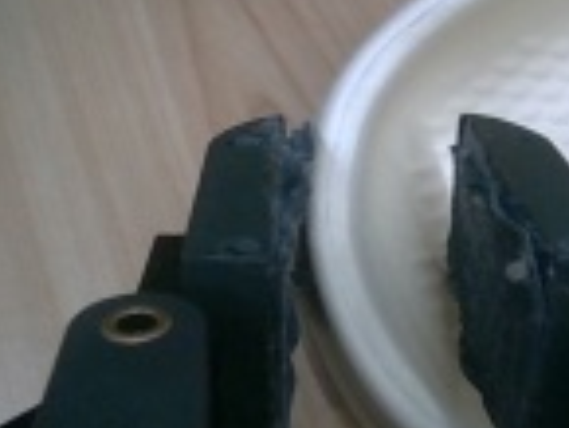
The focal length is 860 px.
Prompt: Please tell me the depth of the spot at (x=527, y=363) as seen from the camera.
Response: 80 millimetres

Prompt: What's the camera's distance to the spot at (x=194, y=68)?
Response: 167 millimetres

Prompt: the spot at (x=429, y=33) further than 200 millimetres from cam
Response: nope

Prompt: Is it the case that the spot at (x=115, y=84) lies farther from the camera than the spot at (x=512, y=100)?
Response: yep

